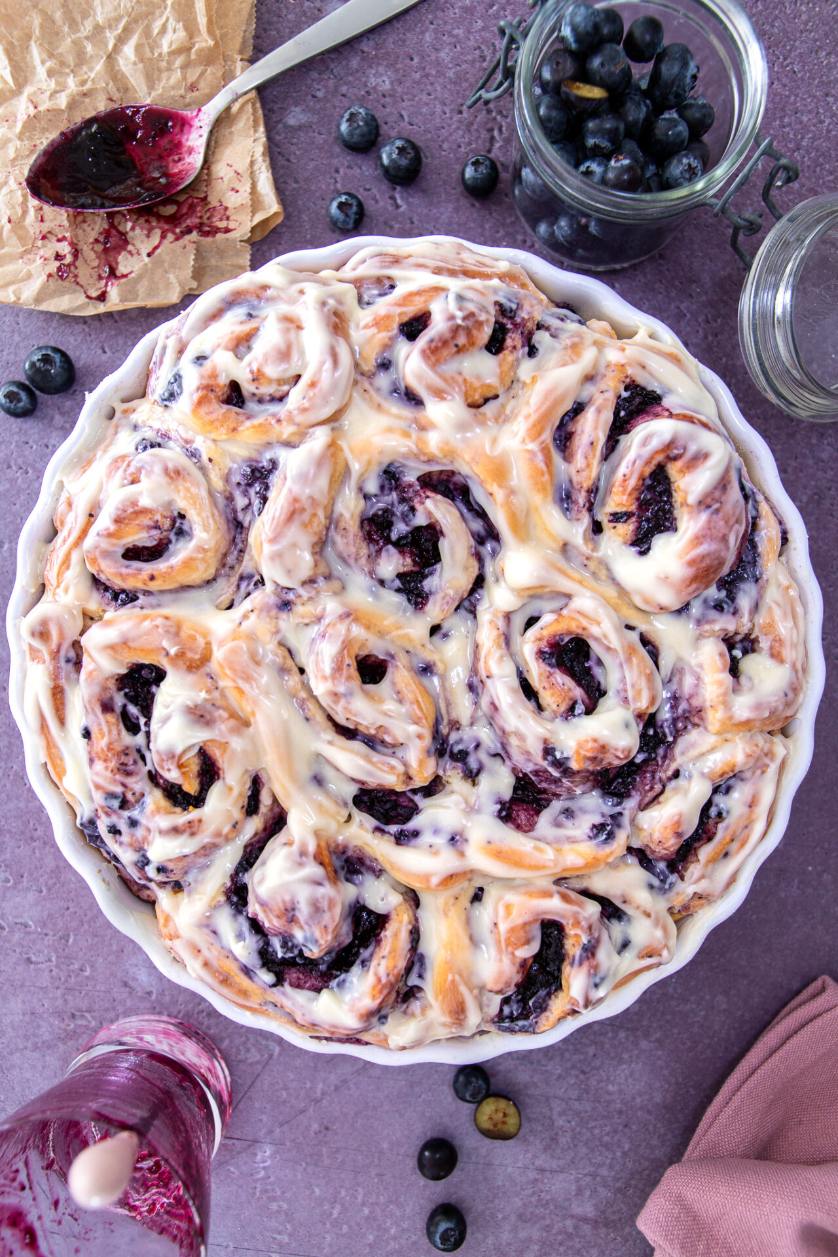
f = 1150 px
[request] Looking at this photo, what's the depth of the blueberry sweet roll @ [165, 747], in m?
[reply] 0.347 metres.
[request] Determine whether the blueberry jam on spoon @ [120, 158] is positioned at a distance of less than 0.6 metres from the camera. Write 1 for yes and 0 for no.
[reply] 1
